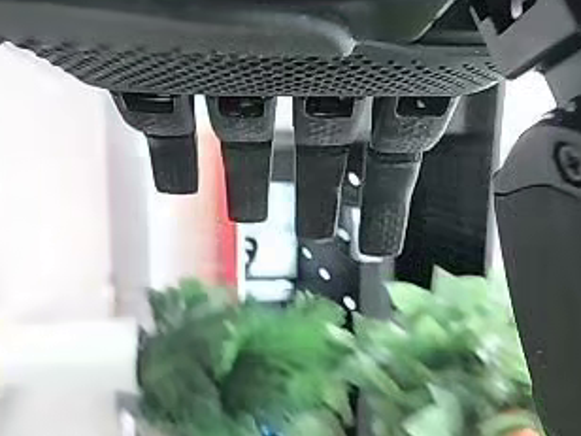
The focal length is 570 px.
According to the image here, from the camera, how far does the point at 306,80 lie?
3.79 inches

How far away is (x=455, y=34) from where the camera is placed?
0.266 feet

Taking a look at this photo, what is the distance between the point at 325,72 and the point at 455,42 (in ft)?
0.069

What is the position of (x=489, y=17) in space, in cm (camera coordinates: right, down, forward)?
(2.4, -2.4, 7.1)

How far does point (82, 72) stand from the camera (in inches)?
3.62

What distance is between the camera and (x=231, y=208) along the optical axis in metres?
0.206

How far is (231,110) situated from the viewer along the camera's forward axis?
0.142m

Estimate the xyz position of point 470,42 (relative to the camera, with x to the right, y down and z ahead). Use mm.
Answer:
(25, -24, 82)

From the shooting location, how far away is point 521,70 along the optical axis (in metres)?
0.071

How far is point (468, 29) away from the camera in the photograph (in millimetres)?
79

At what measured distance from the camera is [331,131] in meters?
0.145

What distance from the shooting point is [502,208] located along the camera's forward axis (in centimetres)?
8.4

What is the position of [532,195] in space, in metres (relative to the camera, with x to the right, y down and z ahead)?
(0.031, -0.003, 0.076)
